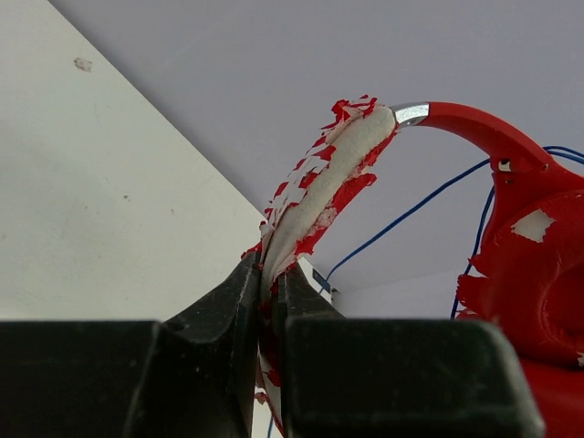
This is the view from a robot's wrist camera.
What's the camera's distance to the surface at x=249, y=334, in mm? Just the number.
89

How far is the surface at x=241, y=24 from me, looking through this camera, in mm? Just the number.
546

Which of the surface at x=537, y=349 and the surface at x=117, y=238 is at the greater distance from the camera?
surface at x=117, y=238

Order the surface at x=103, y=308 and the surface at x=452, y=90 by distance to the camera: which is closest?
surface at x=103, y=308

